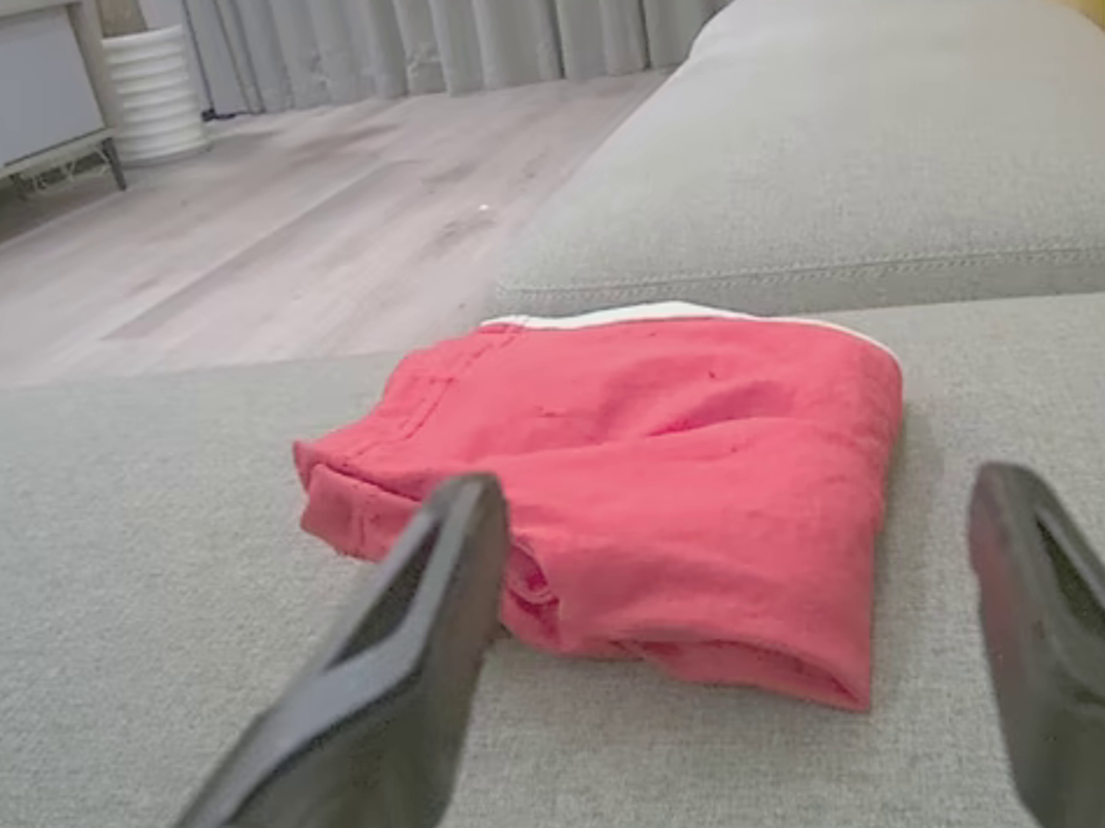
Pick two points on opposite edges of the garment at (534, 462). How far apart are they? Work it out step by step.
Physical size ≈ 15.3 cm
Edge pixels: (345, 429), (880, 524)
Size in pixels = √((880 - 345)² + (524 - 429)²) = 543 px
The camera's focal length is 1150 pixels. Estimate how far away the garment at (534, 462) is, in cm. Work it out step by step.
Distance = focal length · physical size / size in pixels = 1150 · 15.3 / 543 = 32.4 cm
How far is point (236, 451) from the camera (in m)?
0.445
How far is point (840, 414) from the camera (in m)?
0.324
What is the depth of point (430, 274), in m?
2.026
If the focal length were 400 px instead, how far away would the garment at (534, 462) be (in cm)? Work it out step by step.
Distance = focal length · physical size / size in pixels = 400 · 15.3 / 543 = 11.3 cm
